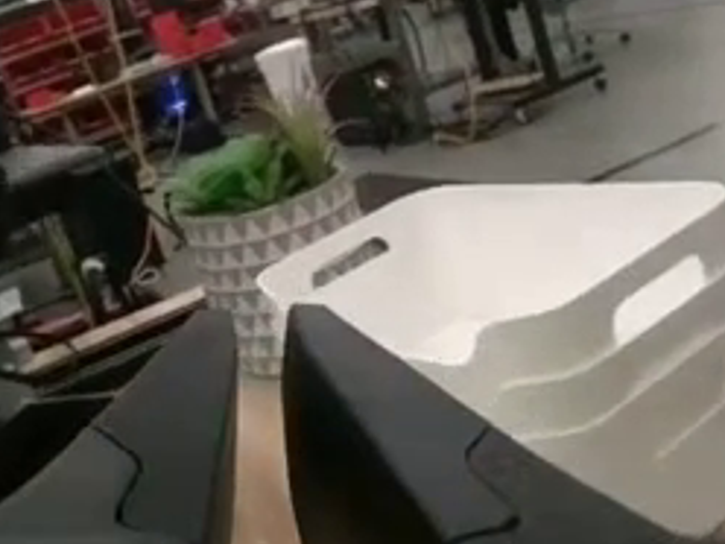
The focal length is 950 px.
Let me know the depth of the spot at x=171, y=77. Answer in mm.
approximately 4403 mm

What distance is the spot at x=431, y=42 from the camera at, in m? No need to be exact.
approximately 4.73 m

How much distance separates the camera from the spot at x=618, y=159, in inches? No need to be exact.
approximately 136 in

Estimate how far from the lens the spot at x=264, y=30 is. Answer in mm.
approximately 4536 mm

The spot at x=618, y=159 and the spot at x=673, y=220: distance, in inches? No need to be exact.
approximately 123 in

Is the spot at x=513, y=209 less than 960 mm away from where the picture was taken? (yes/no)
yes

